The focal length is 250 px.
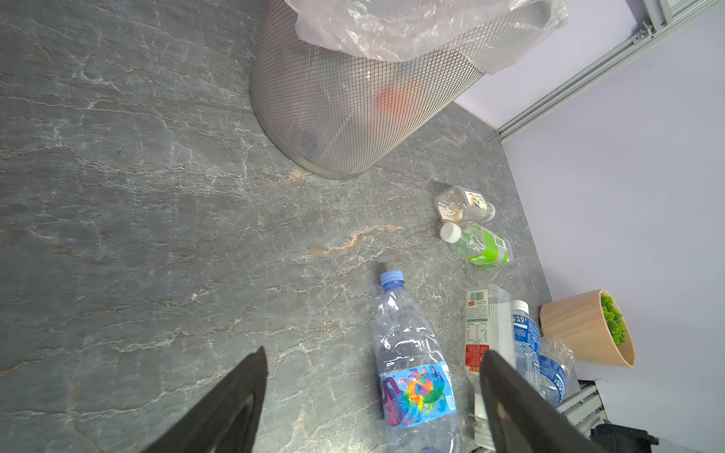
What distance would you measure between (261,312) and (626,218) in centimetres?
83.7

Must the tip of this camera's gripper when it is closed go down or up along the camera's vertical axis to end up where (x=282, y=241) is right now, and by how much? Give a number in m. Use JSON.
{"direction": "up", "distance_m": 0.030}

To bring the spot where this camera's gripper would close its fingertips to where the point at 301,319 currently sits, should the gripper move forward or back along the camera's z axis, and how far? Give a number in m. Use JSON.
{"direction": "forward", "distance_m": 0.190}

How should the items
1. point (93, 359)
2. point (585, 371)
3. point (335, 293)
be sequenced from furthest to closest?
point (585, 371) → point (335, 293) → point (93, 359)

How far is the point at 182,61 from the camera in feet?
1.004

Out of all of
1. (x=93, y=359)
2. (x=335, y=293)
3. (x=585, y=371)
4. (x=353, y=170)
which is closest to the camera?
(x=93, y=359)

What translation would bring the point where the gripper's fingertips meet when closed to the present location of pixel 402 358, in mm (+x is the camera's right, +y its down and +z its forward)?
(42, 94, 197)

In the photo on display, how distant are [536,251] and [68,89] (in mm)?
901

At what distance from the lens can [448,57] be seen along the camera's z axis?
7.81 inches

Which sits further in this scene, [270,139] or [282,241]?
[270,139]

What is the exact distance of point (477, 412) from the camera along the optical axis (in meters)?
0.366

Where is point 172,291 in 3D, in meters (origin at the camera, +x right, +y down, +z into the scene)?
(-0.174, 0.058, 0.228)

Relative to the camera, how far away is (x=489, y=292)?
1.354 feet

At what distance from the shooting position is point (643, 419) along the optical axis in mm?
565

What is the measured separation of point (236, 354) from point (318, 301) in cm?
9.4

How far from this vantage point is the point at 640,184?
2.017 feet

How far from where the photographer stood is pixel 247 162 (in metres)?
0.309

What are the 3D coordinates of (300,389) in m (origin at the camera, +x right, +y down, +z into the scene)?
(-0.068, 0.159, 0.260)

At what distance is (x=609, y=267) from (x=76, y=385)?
3.068 feet

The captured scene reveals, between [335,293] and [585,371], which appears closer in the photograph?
[335,293]

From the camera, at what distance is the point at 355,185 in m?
0.398

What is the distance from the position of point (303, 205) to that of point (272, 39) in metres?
0.170

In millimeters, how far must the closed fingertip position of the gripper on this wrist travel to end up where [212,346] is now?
202

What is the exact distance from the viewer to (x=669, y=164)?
0.579 metres

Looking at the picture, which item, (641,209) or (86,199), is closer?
(86,199)

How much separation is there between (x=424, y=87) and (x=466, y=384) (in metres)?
0.397

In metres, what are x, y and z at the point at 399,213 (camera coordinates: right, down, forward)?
(0.056, -0.015, 0.437)
